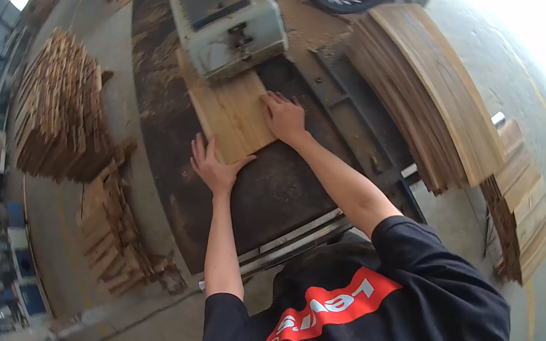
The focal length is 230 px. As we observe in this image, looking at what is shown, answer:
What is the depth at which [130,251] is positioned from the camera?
1276 mm

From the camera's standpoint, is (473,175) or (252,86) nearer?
(473,175)

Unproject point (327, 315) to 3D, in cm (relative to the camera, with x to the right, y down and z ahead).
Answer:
(6.4, 18.4, 24.4)

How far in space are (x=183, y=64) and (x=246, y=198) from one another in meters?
0.516

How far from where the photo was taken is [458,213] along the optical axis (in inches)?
50.08

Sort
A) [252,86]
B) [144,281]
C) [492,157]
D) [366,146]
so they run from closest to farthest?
[492,157]
[366,146]
[252,86]
[144,281]

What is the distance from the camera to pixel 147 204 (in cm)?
175.8

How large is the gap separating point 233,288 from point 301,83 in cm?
54.4

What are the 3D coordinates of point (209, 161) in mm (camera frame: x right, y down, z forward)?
(-163, -23, 581)

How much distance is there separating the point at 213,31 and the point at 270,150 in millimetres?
345

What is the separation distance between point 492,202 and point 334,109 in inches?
56.41

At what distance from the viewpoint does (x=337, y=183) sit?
425 mm

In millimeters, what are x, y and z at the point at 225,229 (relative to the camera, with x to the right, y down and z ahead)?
(-109, 130, 500)

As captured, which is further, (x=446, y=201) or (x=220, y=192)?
(x=446, y=201)

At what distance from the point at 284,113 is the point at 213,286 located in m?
0.414

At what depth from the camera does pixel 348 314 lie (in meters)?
0.234

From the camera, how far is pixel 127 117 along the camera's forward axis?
1.769m

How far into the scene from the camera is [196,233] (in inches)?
24.42

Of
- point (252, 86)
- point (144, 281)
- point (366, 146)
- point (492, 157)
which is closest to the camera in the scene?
point (492, 157)

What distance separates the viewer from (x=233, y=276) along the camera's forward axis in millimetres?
413

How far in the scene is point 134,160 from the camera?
1736 mm

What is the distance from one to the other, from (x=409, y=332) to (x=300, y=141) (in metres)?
0.434

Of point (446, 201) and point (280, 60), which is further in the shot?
point (446, 201)
